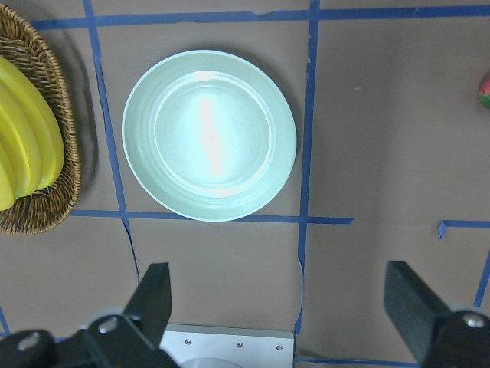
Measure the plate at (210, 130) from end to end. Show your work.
Actual span ≈ 19.5 cm
Endpoints: (122, 135), (295, 135)
Span in the image = 295 - 122 = 173 px
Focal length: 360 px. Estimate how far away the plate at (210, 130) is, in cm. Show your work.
Distance from the camera = focal length × actual span / span in the image = 360 × 19.5 / 173 = 40.6 cm
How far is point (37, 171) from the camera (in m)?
0.390
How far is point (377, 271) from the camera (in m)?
0.475
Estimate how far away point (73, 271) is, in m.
0.524
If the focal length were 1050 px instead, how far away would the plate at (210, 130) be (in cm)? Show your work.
Distance from the camera = focal length × actual span / span in the image = 1050 × 19.5 / 173 = 118.4 cm
